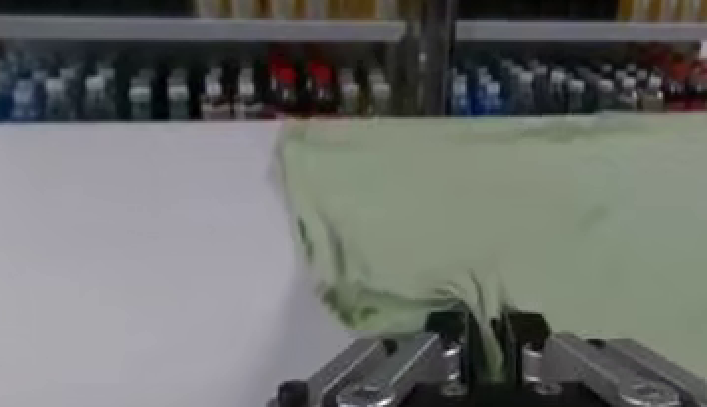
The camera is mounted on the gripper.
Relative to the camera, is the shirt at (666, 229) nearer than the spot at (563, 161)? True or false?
True.
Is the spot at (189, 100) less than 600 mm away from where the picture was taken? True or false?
False.
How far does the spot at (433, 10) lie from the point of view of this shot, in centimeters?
130.2 cm.
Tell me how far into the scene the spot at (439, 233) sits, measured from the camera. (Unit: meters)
0.450 m.
